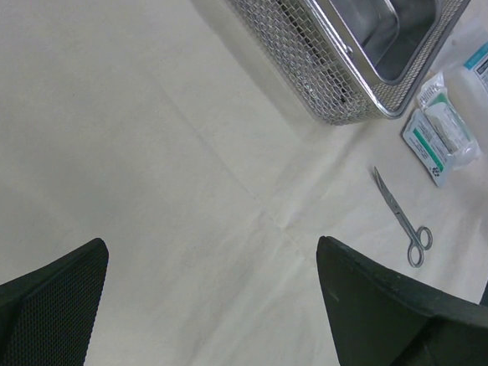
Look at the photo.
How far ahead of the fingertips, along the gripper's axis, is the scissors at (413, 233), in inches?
6 inches
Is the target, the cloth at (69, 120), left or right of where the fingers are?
Left
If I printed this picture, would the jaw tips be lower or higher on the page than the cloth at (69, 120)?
Lower
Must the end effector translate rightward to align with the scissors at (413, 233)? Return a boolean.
True
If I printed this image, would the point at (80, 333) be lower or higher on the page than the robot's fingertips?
Lower
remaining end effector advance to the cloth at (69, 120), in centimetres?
11 centimetres
